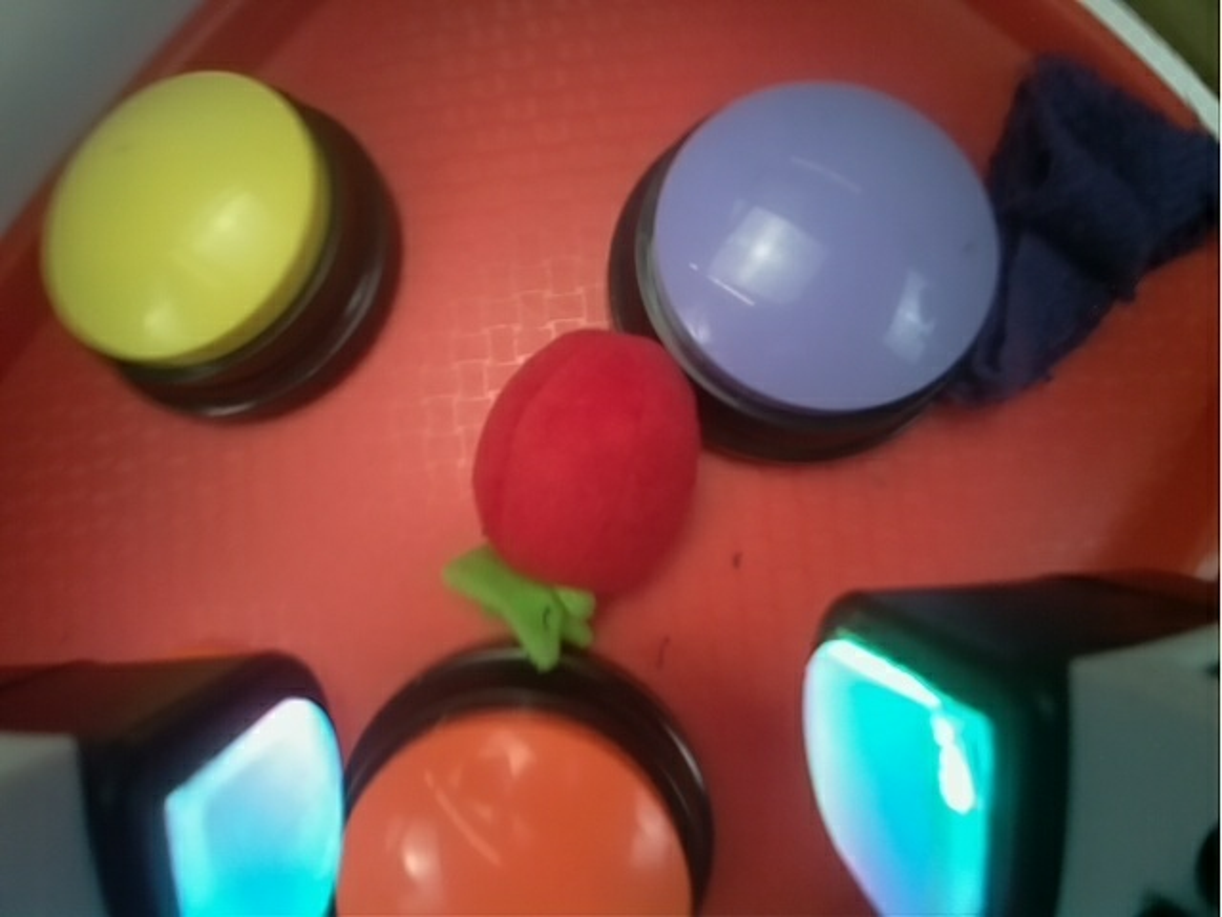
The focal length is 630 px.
If every pixel's y were replaced by height minus y, which side would the red tray seen at column 163, row 533 land on, right or left? Return JSON. Answer: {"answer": "left"}
Starting from the centre of the picture, which direction leads away from the red tray seen at column 163, row 533, left or right? Return JSON. Answer: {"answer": "right"}
